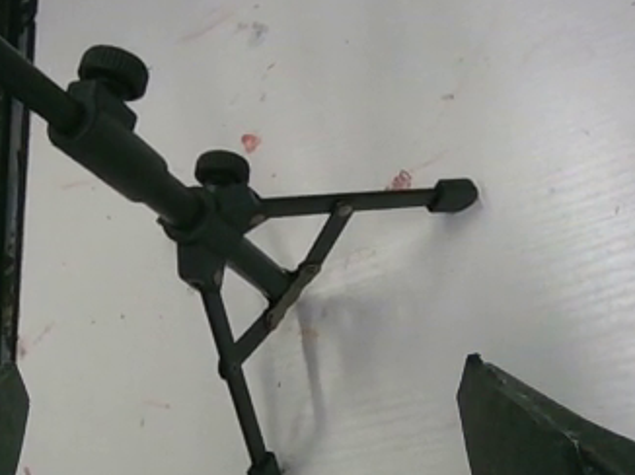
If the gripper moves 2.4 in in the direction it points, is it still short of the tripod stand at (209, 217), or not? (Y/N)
Y.
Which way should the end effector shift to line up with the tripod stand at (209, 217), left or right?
Left.
